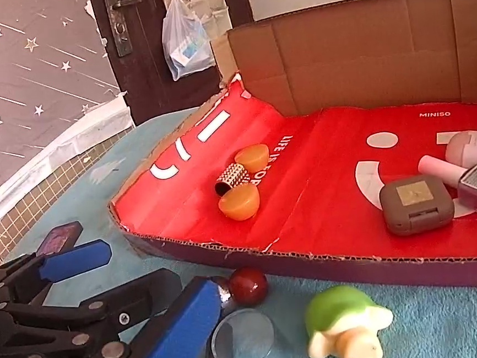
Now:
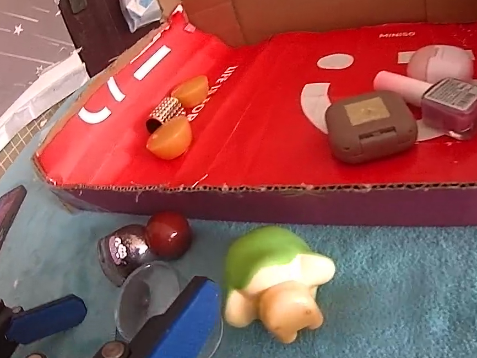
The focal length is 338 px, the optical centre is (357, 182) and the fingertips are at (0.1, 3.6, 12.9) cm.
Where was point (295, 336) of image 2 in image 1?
out of view
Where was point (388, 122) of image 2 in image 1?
[431, 203]
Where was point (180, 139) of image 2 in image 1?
[251, 204]
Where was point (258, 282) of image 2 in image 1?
[337, 326]
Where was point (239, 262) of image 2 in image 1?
[323, 311]
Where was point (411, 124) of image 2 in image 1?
[449, 205]
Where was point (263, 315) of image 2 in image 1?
[340, 351]
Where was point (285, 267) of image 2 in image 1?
[358, 316]
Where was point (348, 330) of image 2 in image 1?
out of view
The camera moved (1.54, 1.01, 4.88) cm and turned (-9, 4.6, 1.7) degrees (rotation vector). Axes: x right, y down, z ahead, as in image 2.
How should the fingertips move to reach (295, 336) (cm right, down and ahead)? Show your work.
Same point in image 1: out of view, so can't triangulate
Depth ≈ 11.8 cm
Right of the camera ≈ -2.4 cm
Down from the camera ≈ 5.9 cm
Offset = (right, down, depth) - fingertips = (-2.4, 5.9, 11.8) - (0.1, 3.6, 12.9) = (-2.5, 2.3, -1.1) cm
Between the fingers? no
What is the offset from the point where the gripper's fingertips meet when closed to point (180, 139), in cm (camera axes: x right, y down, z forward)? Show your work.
Same point in image 1: (251, 204)
Lens distortion: too large to triangulate
Depth ≈ 21.5 cm
Right of the camera ≈ -12.6 cm
Down from the camera ≈ -3.1 cm
Offset = (right, down, depth) - fingertips = (-12.6, -3.1, 21.5) - (0.1, 3.6, 12.9) = (-12.7, -6.7, 8.6) cm
Between the fingers? no
